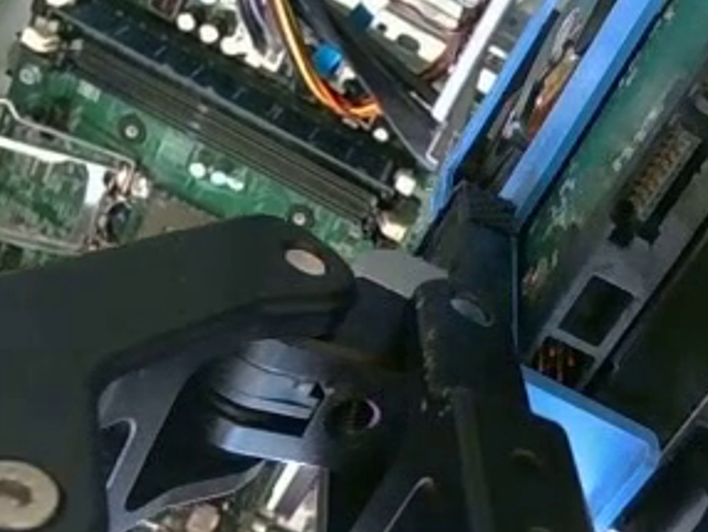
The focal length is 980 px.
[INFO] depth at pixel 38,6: 15.0 inches.
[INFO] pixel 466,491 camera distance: 3.3 inches.
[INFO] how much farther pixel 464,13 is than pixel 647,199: 7.7 inches.
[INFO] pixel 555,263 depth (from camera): 5.3 inches.
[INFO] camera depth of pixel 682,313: 4.8 inches.
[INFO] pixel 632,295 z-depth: 4.9 inches.
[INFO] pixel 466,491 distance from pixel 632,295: 2.0 inches.
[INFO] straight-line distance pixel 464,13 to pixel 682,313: 8.3 inches.
